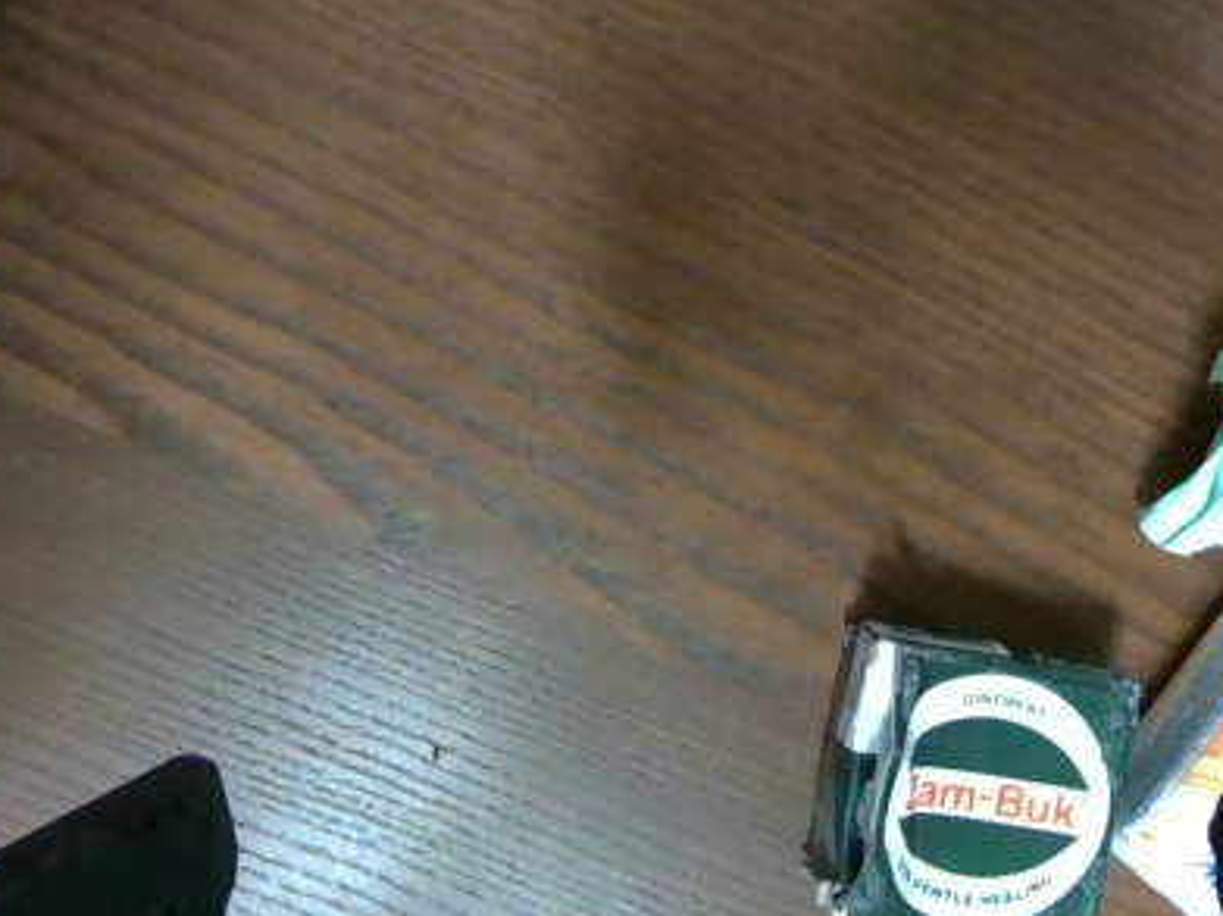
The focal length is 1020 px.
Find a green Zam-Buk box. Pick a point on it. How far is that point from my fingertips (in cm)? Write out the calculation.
Where the fingertips would meet: at (704, 821), depth ~ 9.5 cm
Green Zam-Buk box: at (980, 739), depth ~ 21.7 cm
Forward = object depth - fingertip depth = 21.7 - 9.5 = 12.2 cm
Right of the fingertips ~ 5.8 cm
Down from the fingertips ~ 2.6 cm
Total distance = sqrt(forward**2 + right**2 + down**2) = sqrt(12.2**2 + 5.8**2 + 2.6**2) = 13.8 cm
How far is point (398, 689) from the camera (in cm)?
23.4
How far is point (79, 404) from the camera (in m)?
0.225
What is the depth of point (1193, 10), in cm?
24.2
